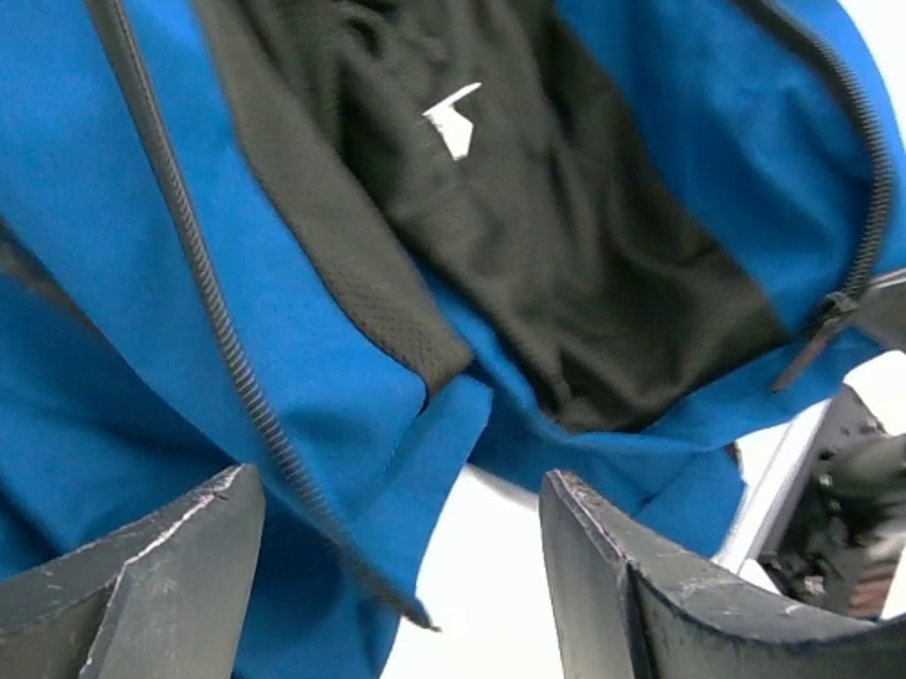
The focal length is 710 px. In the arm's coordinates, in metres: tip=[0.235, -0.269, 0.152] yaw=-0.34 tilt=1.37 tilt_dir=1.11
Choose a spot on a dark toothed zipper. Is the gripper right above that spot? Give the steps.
Dark toothed zipper: pixel (831, 317)
Spot straight below the gripper: (324, 529)
Offset right in the image ~ 0.135 m
Offset up in the image ~ 0.070 m
Image right, in the arm's axes = (cos(yaw), sin(yaw)) = (cos(-0.34), sin(-0.34)) = (0.943, -0.333)
Image up, in the arm's axes = (-sin(yaw), cos(yaw)) = (0.333, 0.943)
Move = offset right * image right + offset up * image up = 0.135 * (0.943, -0.333) + 0.070 * (0.333, 0.943) = (0.151, 0.021) m
New position = tip + move = (0.235, -0.269) + (0.151, 0.021) = (0.386, -0.248) m
Length of the move = sqrt(0.151**2 + 0.021**2) = 0.152 m
Lined up (within 0.02 m)? 0.152 >= 0.02, so no
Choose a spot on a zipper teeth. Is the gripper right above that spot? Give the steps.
Zipper teeth: pixel (276, 438)
Spot straight below the gripper: (324, 529)
Offset right in the image ~ -0.017 m
Offset up in the image ~ 0.018 m
Image right, in the arm's axes = (cos(yaw), sin(yaw)) = (cos(-0.34), sin(-0.34)) = (0.943, -0.333)
Image up, in the arm's axes = (-sin(yaw), cos(yaw)) = (0.333, 0.943)
Move = offset right * image right + offset up * image up = -0.017 * (0.943, -0.333) + 0.018 * (0.333, 0.943) = (-0.010, 0.023) m
New position = tip + move = (0.235, -0.269) + (-0.010, 0.023) = (0.225, -0.246) m
Length of the move = sqrt((-0.010)**2 + 0.023**2) = 0.025 m
Lined up (within 0.02 m)? 0.025 >= 0.02, so no
